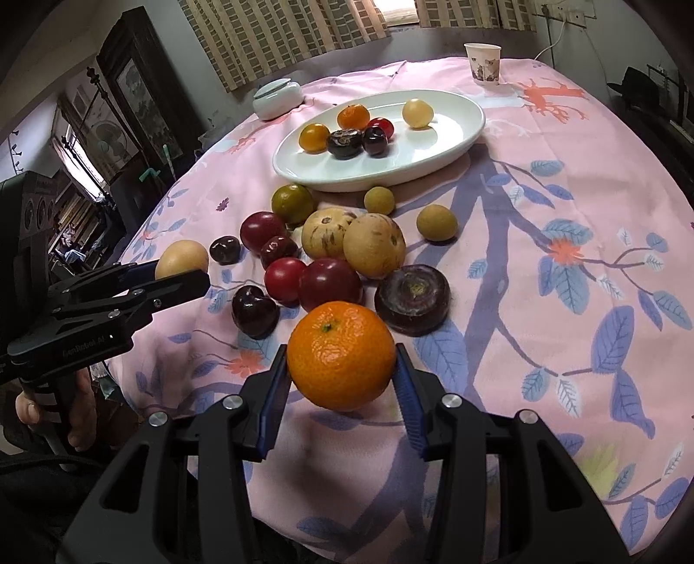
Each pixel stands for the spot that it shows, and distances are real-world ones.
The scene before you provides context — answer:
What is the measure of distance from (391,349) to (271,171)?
13.08 inches

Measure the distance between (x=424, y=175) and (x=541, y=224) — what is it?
0.112 m

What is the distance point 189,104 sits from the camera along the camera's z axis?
124.3cm

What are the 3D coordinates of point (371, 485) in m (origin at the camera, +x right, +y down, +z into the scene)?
(0.012, 0.084, 0.087)

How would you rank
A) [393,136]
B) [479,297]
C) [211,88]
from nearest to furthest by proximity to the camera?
[479,297] → [393,136] → [211,88]

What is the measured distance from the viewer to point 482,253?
0.163 meters

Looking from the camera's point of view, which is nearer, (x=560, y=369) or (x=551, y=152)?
(x=560, y=369)

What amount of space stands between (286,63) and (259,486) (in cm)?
148.9

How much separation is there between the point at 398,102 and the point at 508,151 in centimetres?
19.7

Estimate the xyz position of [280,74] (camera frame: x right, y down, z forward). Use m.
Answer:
(-0.332, -1.098, 1.058)

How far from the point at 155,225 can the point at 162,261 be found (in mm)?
373

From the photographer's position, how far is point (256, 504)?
9.8 cm

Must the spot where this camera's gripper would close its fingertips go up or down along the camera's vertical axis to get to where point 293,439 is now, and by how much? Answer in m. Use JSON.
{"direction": "down", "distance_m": 0.041}

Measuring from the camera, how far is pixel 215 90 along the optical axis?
118.8 centimetres

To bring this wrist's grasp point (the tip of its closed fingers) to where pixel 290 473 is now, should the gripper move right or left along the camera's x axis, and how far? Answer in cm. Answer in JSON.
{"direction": "left", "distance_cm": 2.6}

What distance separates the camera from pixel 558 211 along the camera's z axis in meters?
0.152

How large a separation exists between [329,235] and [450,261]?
8.4 cm

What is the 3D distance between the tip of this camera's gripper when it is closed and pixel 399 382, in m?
0.037

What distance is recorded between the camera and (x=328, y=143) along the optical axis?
27.9 cm

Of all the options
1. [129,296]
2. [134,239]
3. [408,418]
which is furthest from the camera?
[134,239]

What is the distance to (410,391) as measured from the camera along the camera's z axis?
8.4cm

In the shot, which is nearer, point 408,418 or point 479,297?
point 408,418

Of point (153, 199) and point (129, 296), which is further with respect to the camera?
point (153, 199)

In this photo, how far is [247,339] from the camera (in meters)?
0.187

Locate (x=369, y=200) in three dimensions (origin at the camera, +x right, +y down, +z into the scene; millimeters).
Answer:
(21, -67, 209)

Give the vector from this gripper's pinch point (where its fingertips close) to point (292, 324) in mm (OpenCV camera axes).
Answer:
(-36, -8, 51)

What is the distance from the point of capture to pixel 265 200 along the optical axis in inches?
11.92
